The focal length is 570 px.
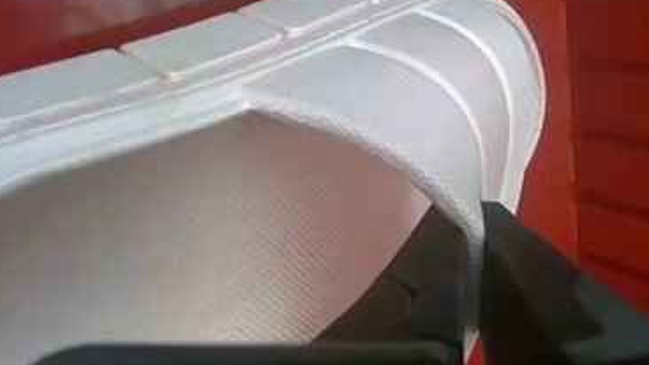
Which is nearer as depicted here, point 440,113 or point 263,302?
point 440,113

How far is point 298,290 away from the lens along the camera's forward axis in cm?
15.2

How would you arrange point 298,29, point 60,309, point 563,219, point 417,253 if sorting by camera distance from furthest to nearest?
point 563,219, point 60,309, point 298,29, point 417,253

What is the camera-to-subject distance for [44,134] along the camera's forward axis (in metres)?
0.087

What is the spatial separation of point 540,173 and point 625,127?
0.137 feet

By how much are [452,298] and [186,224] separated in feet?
0.300

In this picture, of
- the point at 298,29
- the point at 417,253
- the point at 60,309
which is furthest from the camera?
the point at 60,309

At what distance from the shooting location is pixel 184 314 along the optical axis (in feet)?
0.495

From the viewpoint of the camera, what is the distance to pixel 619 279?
0.256 meters

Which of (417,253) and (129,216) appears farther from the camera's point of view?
(129,216)

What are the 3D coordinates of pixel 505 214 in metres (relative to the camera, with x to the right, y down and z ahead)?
(0.033, 0.006, 0.100)

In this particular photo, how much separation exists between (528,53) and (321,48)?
0.068 metres

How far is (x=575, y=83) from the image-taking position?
0.242m

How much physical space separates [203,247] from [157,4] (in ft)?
0.230

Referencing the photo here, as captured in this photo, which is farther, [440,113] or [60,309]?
[60,309]

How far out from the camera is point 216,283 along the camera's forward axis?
0.152 meters

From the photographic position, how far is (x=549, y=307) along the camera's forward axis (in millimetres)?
67

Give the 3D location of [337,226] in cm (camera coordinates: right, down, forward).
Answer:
(0.4, 1.1, 15.2)

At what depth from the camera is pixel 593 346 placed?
0.058 m

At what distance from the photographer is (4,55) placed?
15.3 cm

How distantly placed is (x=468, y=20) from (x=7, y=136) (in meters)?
0.098

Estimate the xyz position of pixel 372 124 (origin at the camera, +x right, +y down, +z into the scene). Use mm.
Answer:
(8, -10, 96)

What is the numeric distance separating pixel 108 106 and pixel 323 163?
0.067m
